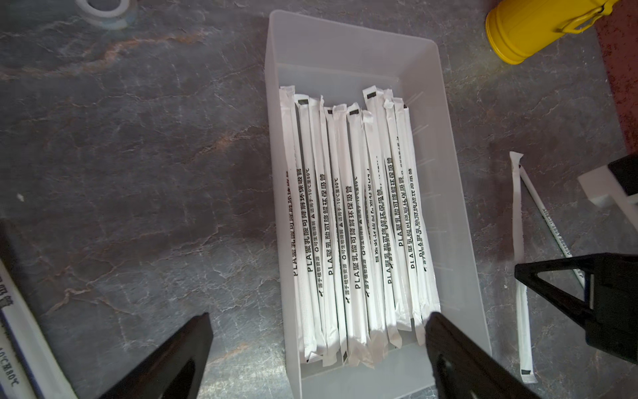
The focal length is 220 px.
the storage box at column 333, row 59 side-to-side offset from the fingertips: Right 1.8 cm
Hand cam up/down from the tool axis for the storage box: Up
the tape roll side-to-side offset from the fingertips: Left 17.4 cm
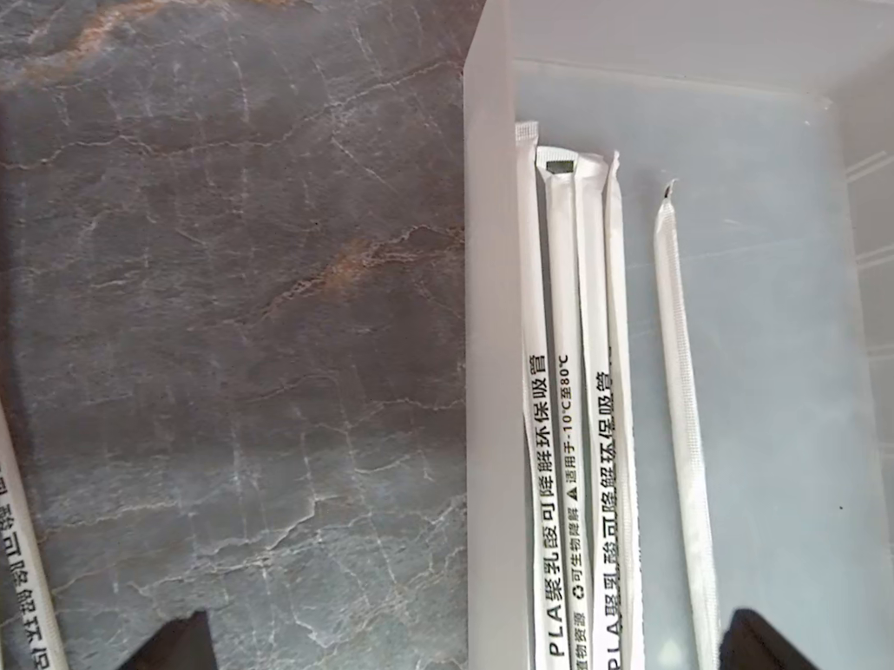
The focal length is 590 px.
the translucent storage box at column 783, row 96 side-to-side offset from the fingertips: Right 13.9 cm
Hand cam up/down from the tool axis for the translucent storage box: Up
